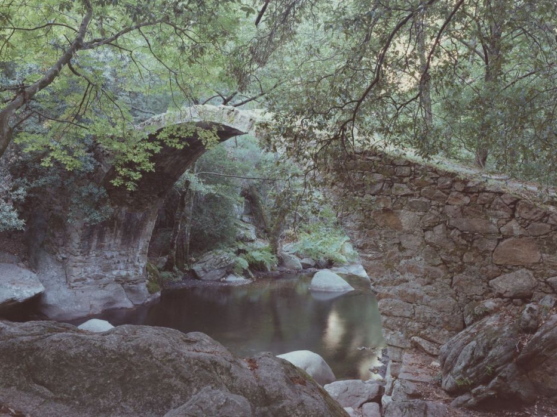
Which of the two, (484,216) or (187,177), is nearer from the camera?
(484,216)

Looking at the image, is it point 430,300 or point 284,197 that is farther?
point 430,300

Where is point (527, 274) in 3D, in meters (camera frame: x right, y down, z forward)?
(2.43, 0.64, 3.93)

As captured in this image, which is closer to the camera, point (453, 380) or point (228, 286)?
point (453, 380)

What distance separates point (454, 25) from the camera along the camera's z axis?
3018 mm

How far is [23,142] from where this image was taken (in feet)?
26.2

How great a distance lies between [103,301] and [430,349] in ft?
26.0

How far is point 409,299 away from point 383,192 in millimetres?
1241

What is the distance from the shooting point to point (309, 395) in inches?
72.6

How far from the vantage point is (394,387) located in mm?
3975

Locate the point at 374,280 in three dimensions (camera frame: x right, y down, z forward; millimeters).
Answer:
(1126, 849, 4722)

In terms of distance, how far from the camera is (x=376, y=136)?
6.08 metres

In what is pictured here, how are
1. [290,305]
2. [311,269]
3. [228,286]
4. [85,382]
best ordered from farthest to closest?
[311,269]
[228,286]
[290,305]
[85,382]

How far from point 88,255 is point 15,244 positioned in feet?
4.96

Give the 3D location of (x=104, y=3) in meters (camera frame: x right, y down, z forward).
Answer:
(-1.23, -1.46, 2.85)

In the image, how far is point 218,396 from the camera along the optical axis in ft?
4.94

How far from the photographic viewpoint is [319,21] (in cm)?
926

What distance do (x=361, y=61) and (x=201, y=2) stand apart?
1414 mm

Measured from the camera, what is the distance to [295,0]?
3.19 m

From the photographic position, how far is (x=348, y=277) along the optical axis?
44.2 feet

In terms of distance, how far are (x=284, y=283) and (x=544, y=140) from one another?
10278 millimetres

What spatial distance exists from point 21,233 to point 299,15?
335 inches

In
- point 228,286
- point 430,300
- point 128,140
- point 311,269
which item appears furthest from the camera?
point 311,269
